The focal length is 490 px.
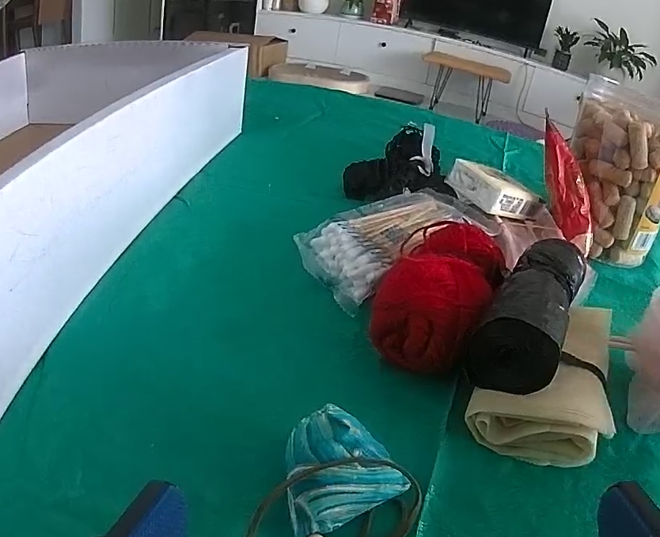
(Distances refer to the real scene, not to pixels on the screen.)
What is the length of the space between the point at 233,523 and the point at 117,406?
8.8 cm

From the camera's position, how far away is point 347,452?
176mm

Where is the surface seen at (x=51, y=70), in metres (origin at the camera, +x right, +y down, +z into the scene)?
(-0.355, -0.260, 0.510)

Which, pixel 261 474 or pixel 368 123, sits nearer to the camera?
pixel 261 474

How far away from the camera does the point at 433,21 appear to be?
270.2 cm

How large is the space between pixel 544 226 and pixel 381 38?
8.977 feet

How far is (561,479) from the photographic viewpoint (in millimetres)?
205

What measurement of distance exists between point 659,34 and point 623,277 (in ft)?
9.441

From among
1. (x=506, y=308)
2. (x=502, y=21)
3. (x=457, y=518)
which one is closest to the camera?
(x=457, y=518)

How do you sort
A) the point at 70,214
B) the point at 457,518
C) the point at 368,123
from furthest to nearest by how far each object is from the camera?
the point at 368,123, the point at 70,214, the point at 457,518

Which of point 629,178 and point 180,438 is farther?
point 629,178

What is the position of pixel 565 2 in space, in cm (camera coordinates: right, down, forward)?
(131.0, -164.6, 235.8)

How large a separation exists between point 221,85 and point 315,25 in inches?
108.66

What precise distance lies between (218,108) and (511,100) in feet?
8.545

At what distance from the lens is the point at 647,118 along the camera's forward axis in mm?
338

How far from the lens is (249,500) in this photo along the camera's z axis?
18.8cm

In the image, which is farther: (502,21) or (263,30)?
(263,30)

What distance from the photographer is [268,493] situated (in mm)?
192

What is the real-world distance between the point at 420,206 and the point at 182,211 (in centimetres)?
18.8

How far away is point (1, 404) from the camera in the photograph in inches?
8.17

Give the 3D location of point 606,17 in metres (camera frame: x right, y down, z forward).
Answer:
(1.553, -1.578, 2.296)

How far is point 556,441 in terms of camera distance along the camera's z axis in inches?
8.13

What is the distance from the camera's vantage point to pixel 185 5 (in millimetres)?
3065
